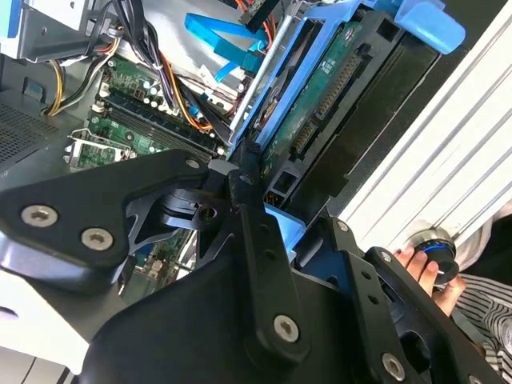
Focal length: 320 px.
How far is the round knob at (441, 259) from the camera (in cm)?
42.5
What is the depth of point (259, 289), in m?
0.072
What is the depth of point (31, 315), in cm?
6.4
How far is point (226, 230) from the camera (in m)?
0.101
